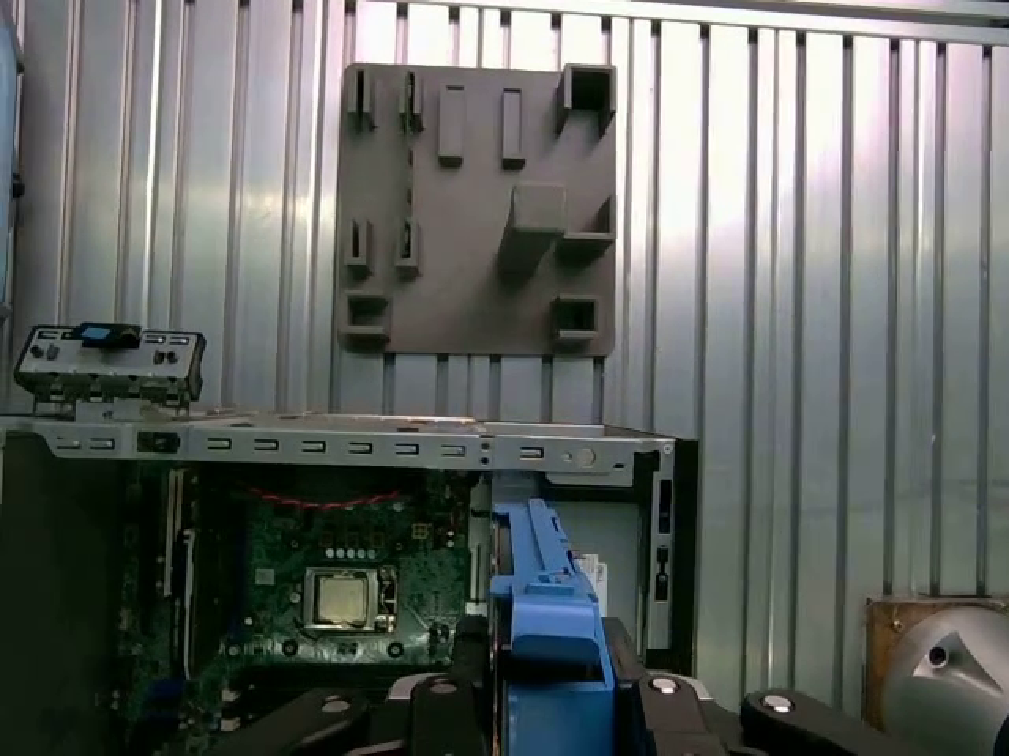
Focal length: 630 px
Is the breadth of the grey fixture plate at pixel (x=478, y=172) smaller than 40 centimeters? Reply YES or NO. YES.
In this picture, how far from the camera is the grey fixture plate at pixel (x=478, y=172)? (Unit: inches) About 18 inches.
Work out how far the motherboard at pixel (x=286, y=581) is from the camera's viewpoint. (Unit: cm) I'd estimate 44 centimeters.
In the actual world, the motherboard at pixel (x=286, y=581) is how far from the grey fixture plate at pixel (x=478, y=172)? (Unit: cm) Around 33 centimeters.
